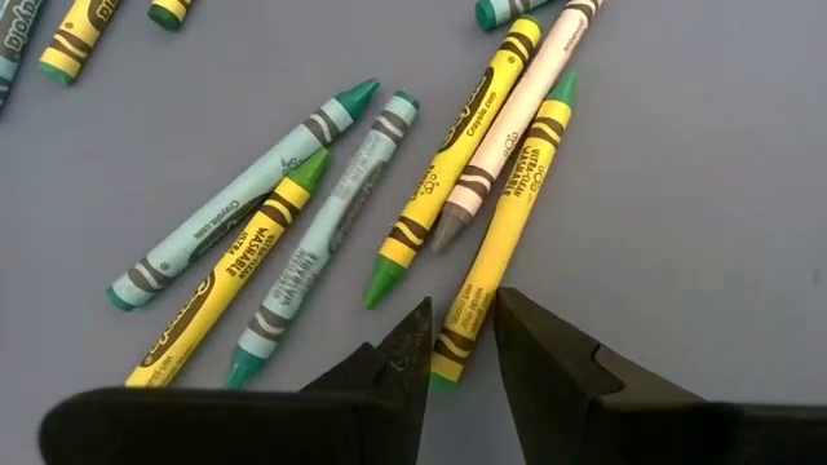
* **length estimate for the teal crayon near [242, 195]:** 8.8 cm.
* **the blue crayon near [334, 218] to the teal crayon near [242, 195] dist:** 2.4 cm.
